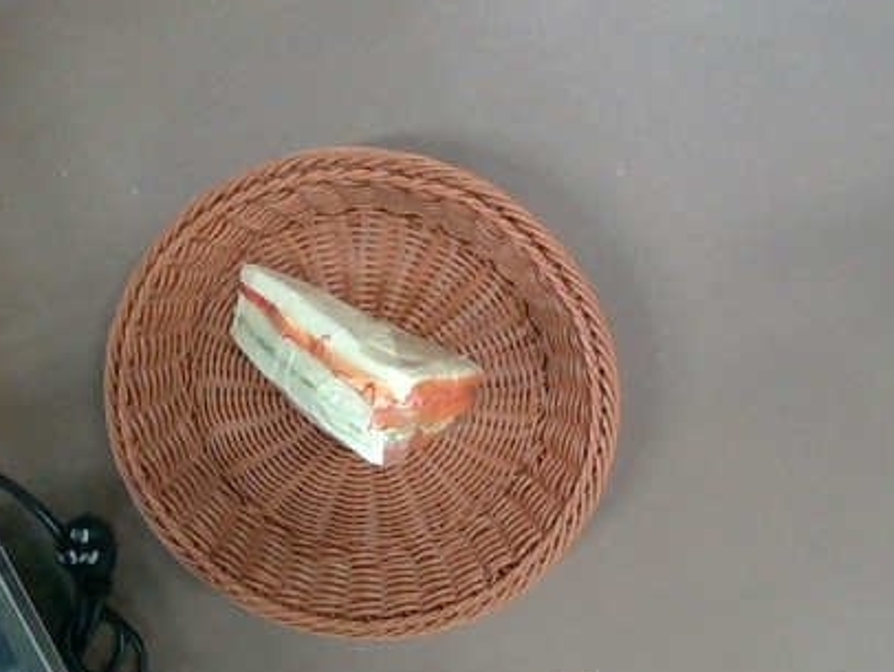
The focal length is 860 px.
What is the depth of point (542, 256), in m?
0.463
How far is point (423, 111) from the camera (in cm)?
49.4
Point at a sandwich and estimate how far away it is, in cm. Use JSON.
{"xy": [353, 371], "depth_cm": 45.0}
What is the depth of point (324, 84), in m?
0.493
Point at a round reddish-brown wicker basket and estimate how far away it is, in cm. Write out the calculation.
Pixel: (192, 529)
Edge pixels: (106, 393), (619, 393)
Size in the image = 619 - 106 = 513 px
Physical size ≈ 28.8 cm
Distance = focal length · physical size / size in the image = 860 · 28.8 / 513 = 48.3 cm
